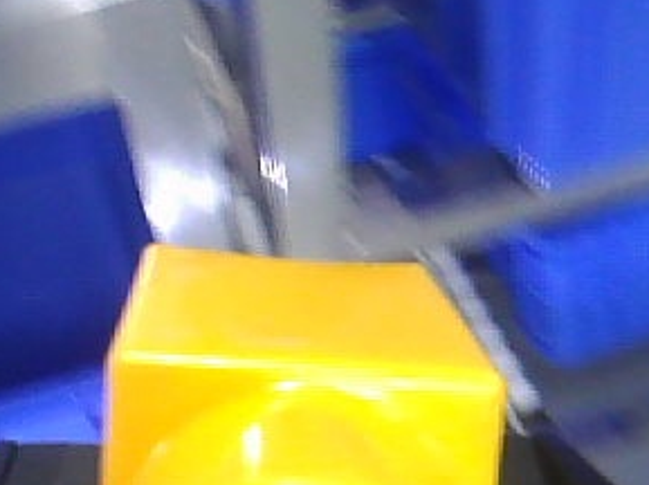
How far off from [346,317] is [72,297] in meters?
0.841

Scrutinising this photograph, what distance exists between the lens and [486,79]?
627 mm

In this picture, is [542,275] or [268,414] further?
[542,275]

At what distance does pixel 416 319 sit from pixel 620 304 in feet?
3.065

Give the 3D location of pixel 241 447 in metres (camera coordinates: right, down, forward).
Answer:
(-0.007, 0.016, 0.087)

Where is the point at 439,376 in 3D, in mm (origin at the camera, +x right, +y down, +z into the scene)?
(10, 11, 95)

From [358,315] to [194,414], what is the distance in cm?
2.0

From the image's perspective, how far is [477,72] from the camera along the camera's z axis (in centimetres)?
63.9

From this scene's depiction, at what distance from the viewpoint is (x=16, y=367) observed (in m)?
0.886

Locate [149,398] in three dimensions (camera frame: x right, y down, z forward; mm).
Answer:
(-15, 13, 93)

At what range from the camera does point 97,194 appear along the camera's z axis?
38.20 inches

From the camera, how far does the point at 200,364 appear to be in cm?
9.2

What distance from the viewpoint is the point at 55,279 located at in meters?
0.930

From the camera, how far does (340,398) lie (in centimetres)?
9.3

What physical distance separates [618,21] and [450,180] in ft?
0.487

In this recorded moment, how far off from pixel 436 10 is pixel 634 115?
5.22 inches

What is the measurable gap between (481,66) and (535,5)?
0.282 feet

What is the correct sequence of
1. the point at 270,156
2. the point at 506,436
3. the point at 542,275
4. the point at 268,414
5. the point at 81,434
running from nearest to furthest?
the point at 268,414 < the point at 506,436 < the point at 270,156 < the point at 81,434 < the point at 542,275

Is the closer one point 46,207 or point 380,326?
point 380,326

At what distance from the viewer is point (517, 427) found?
1.031 meters

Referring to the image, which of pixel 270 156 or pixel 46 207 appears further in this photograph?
pixel 46 207

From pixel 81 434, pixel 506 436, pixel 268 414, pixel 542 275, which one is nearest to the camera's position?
pixel 268 414

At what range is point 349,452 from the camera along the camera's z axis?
87mm
